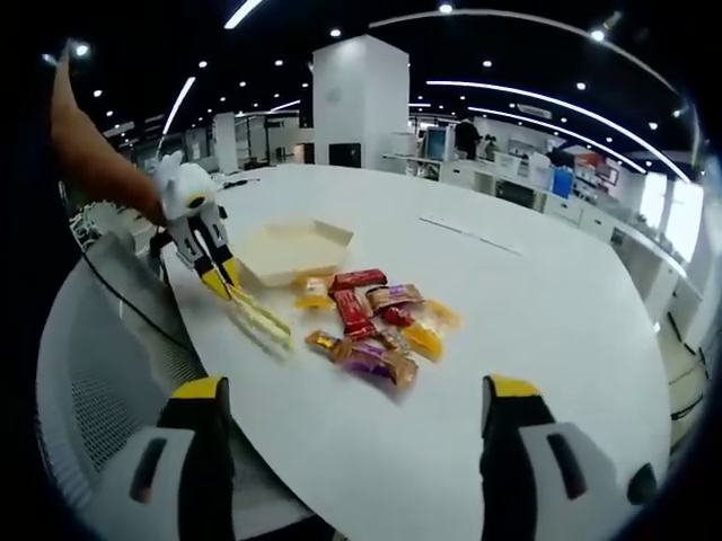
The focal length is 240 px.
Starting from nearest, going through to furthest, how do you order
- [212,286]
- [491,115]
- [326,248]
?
[212,286] < [326,248] < [491,115]

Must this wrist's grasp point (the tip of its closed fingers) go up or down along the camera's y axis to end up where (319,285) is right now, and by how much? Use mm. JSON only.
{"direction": "up", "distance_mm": 43}

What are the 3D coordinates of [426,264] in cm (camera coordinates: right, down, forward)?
(12.5, -2.1, 40.6)

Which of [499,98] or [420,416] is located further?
[499,98]

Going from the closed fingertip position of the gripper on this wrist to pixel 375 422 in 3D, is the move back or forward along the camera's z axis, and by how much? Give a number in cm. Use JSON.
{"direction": "forward", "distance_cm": 5.2}

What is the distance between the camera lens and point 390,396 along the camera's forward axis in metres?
0.202

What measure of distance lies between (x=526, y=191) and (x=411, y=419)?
3.236 m

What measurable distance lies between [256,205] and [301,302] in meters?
0.583

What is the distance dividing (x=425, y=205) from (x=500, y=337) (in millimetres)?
559

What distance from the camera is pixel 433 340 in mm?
245

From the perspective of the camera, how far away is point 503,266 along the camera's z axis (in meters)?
0.404

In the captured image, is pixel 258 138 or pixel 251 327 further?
pixel 258 138

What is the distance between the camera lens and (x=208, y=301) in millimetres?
312

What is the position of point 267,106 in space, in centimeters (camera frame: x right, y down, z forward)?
(-240.8, -463.4, 492.9)

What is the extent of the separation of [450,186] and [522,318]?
939mm

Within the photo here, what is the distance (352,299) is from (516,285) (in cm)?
29.2

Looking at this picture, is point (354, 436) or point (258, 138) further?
point (258, 138)

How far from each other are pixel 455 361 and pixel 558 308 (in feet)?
0.814

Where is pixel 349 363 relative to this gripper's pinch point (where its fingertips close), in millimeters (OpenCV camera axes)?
(-18, 33, 99)

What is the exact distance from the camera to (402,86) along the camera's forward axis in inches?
104.49

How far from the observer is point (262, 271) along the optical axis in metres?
0.371

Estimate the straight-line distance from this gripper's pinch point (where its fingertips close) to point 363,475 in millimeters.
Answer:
102

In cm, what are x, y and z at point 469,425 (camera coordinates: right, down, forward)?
(10.4, 13.7, 16.7)

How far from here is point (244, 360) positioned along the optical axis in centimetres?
23.1

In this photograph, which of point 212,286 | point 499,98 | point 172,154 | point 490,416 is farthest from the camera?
point 499,98

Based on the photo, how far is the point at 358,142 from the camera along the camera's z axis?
2.732 m

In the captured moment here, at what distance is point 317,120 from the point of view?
2.937 m
